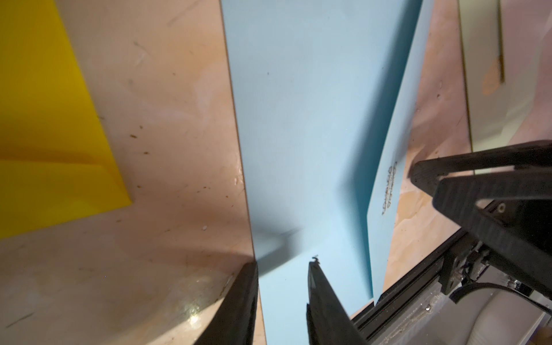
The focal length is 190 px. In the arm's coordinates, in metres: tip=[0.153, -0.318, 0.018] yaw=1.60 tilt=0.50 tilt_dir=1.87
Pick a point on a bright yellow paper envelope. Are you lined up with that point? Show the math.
Bright yellow paper envelope: at (62, 183)
Spot straight below the gripper: (270, 261)
Offset right in the image ≈ -0.064 m
Offset up in the image ≈ 0.057 m
Image right, in the arm's axes = (cos(yaw), sin(yaw)) = (cos(1.60), sin(1.60)) = (-0.029, 1.000)
Image up, in the arm's axes = (-sin(yaw), cos(yaw)) = (-1.000, -0.029)
Move = offset right * image right + offset up * image up = -0.064 * (-0.029, 1.000) + 0.057 * (-1.000, -0.029) = (-0.055, -0.066) m
Goal = tip + move = (0.153, -0.318) + (-0.055, -0.066) = (0.098, -0.384) m
Length of the move = sqrt((-0.055)^2 + (-0.066)^2) = 0.086 m
Lined up (within 0.02 m)? 0.086 >= 0.02, so no
